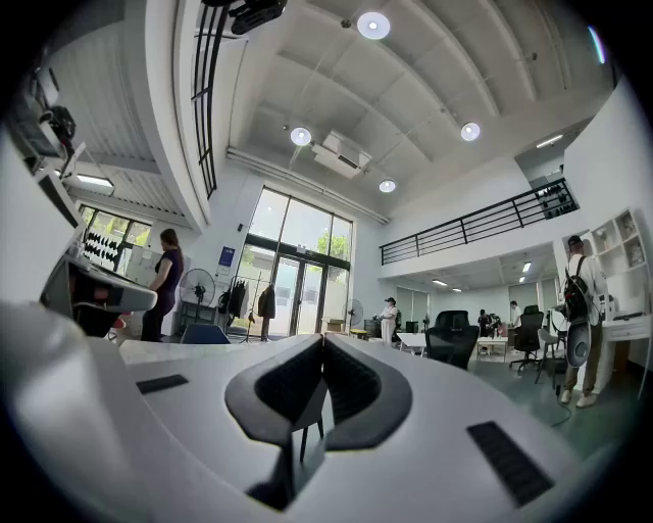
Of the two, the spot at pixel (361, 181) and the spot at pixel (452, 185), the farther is the spot at pixel (361, 181).
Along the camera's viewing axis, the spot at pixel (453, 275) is 439cm out.
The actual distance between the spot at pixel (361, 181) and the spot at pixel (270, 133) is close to 367cm.
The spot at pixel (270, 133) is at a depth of 382cm.
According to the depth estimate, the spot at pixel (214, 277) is 321cm from the camera.
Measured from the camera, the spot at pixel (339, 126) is 363cm away.
